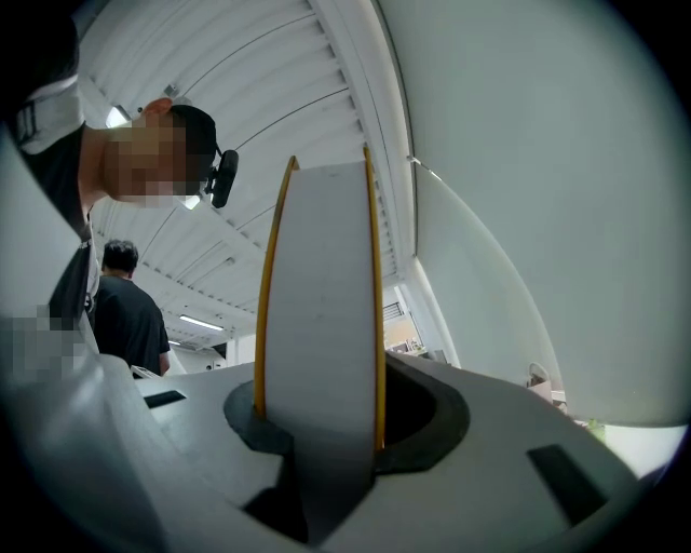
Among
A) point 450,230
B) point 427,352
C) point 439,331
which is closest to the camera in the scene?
point 450,230

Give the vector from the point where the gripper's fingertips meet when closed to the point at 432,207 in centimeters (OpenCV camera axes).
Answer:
(81.9, -65.3, 125.6)

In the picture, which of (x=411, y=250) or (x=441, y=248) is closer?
(x=441, y=248)

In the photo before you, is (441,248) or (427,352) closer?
(441,248)

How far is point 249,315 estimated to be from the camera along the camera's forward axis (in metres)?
3.866

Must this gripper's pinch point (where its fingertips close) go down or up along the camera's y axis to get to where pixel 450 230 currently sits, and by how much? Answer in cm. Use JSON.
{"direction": "up", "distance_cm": 40.1}

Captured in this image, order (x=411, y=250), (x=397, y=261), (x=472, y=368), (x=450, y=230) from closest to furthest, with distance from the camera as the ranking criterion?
1. (x=450, y=230)
2. (x=472, y=368)
3. (x=411, y=250)
4. (x=397, y=261)

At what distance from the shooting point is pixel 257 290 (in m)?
3.081

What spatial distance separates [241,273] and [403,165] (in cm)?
281.7

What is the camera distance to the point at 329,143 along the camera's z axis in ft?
4.227

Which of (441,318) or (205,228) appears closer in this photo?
(205,228)

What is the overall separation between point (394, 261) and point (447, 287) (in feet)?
5.324

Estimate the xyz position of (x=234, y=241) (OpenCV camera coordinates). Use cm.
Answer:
(-146.2, -41.2, 192.0)

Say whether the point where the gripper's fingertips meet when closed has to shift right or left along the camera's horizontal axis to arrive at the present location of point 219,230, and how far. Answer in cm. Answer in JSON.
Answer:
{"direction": "left", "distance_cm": 155.1}

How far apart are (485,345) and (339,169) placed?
5.941 ft

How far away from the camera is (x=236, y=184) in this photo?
1367 mm

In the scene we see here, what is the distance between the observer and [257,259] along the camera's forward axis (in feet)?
7.557

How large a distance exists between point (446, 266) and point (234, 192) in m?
2.341

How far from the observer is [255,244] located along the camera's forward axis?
209.0 centimetres

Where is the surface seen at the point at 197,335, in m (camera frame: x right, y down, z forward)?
(-5.435, 2.315, 4.588)

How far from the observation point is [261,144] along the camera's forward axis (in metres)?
1.137

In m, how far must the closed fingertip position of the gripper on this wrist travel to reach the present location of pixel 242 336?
5.924

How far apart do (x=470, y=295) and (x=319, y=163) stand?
187.8 centimetres

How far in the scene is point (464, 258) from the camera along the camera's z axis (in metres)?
1.149

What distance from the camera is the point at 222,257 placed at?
6.986 feet

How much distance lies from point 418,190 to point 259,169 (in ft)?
5.184

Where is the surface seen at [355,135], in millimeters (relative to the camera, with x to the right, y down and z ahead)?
(100, -1284, 1274)
